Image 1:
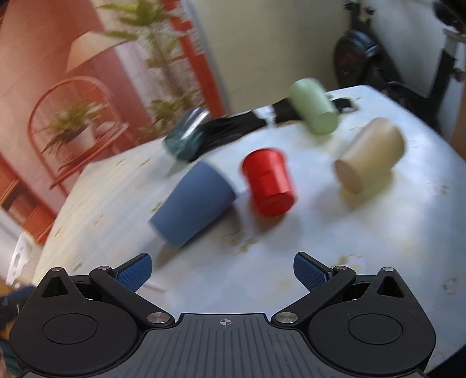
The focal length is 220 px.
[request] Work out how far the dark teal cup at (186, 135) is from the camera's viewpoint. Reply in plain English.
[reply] The dark teal cup at (186, 135) sits about 370 millimeters away.
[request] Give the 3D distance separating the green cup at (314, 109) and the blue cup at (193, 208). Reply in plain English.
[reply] Just about 253 millimeters.
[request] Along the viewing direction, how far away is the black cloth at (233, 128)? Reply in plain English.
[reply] That's 417 millimeters.
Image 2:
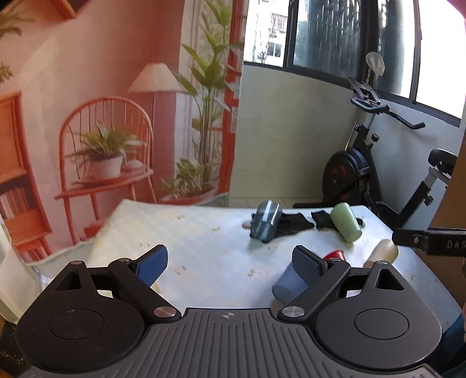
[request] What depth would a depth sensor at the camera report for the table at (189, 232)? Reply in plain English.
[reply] Depth: 528 millimeters.
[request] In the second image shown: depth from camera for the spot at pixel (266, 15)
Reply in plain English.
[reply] I'd say 1127 millimeters.
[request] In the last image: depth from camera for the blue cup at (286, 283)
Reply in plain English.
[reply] It's roughly 349 millimeters from the lens.
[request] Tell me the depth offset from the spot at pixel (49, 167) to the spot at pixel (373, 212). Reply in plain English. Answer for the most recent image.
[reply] Roughly 277 millimeters farther from the camera.
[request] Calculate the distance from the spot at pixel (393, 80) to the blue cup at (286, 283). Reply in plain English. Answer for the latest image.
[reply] They're about 1755 millimeters apart.
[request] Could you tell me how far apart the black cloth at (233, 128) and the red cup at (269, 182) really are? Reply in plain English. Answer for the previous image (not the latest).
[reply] Estimated: 222 millimeters.
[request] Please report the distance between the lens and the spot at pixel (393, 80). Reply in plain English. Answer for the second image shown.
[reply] Somewhere near 1133 millimeters.
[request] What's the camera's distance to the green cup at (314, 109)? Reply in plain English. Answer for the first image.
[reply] Roughly 315 millimeters.
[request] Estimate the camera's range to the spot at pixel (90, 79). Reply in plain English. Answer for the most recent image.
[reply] Estimated at 562 millimeters.
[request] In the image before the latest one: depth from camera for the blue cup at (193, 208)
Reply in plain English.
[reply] About 249 millimeters from the camera.
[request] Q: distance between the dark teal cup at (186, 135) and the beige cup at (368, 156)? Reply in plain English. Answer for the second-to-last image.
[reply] My estimate is 292 millimeters.
